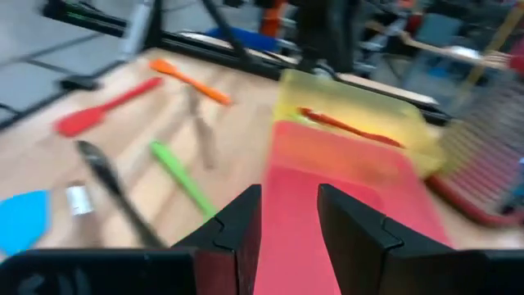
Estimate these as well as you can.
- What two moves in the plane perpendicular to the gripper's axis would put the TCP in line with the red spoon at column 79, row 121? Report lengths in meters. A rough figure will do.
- Shift 0.27 m left and 0.04 m down.
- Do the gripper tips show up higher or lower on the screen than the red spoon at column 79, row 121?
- In the image, the gripper tips appear lower than the red spoon at column 79, row 121.
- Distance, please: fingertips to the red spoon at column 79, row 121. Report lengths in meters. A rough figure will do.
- About 0.38 m from the red spoon at column 79, row 121.
